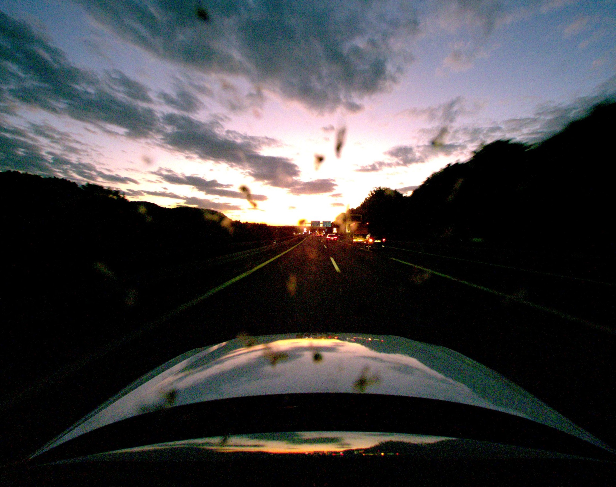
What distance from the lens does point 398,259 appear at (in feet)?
50.2

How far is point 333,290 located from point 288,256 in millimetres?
11592

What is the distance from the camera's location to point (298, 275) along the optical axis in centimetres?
1008

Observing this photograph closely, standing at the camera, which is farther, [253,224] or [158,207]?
[253,224]

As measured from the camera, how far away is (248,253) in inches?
567

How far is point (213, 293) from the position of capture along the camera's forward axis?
6.94 metres

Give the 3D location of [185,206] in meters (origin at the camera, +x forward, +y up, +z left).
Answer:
(10.92, 1.51, 5.02)

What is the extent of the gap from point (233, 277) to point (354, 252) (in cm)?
1369

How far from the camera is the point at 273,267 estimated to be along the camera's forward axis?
12483 millimetres

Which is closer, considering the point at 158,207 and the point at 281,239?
the point at 158,207

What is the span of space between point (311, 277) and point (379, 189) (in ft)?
235

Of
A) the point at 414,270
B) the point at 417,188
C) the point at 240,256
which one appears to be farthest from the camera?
the point at 417,188

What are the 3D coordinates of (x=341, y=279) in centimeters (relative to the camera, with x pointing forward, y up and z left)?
(899, -119, -112)

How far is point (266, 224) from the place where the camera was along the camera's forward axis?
72.8ft

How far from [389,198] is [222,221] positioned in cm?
6321

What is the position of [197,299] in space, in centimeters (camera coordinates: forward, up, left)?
(645, -132, 263)

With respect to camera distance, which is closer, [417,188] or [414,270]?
[414,270]

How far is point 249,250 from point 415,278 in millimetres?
9413

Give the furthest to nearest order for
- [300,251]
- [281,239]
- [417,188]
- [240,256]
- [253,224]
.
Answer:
[417,188] → [281,239] → [300,251] → [253,224] → [240,256]

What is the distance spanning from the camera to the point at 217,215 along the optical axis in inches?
474

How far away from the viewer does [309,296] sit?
6689 millimetres

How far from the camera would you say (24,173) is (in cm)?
8009

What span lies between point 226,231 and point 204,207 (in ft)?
9.21
